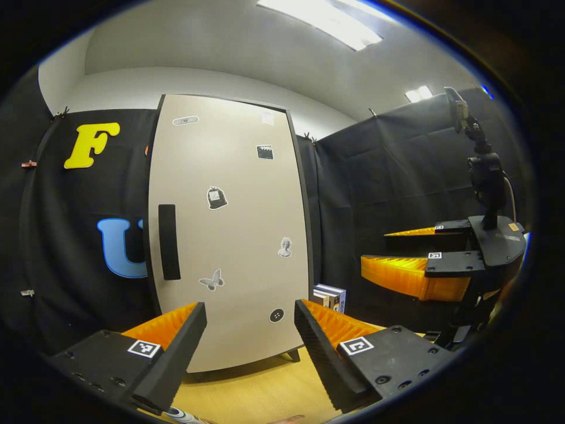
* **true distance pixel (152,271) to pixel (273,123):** 510 mm
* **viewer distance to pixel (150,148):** 310 mm
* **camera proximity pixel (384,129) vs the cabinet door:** the cabinet door
